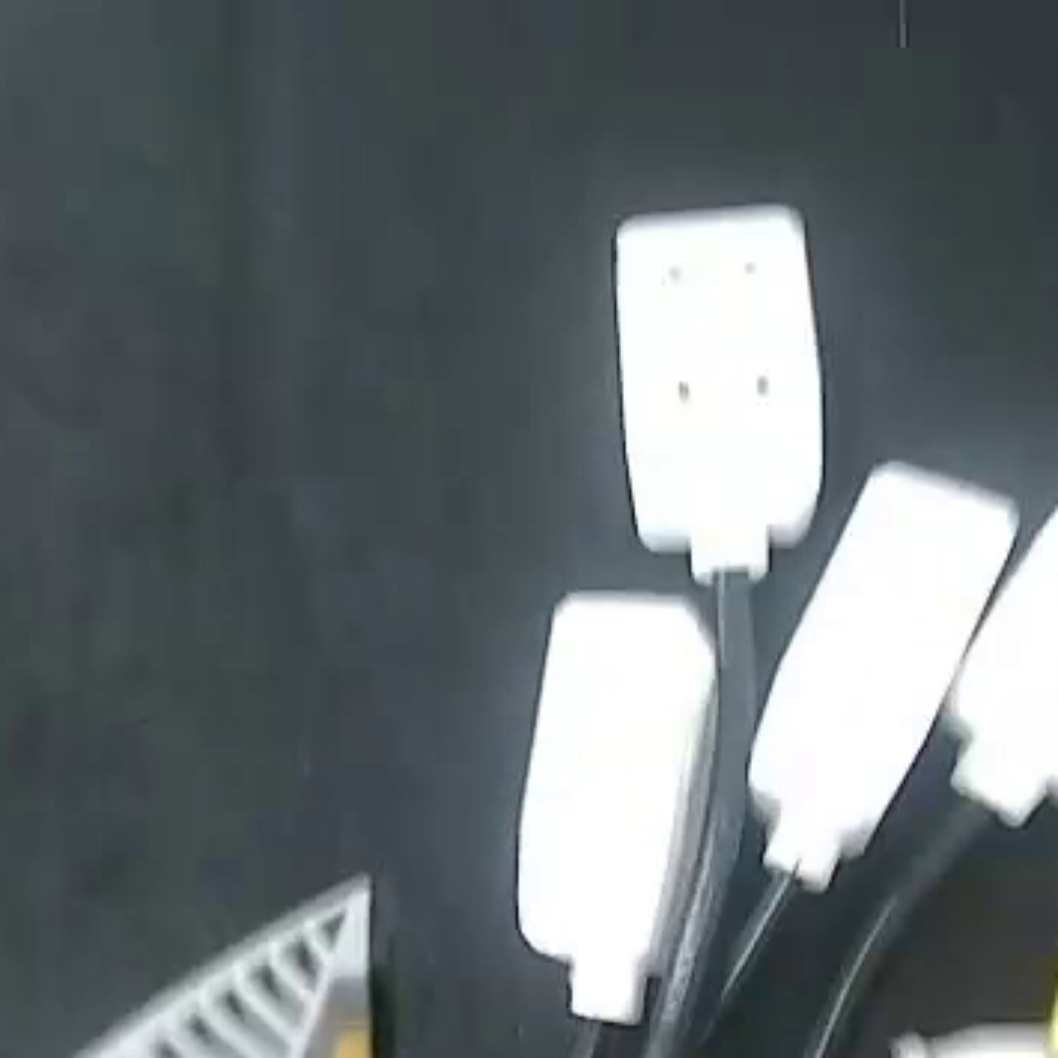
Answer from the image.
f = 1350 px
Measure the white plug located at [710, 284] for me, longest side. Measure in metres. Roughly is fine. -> 0.06 m
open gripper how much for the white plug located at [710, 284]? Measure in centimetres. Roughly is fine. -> 3 cm
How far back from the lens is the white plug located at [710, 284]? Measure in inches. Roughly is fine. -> 8 in
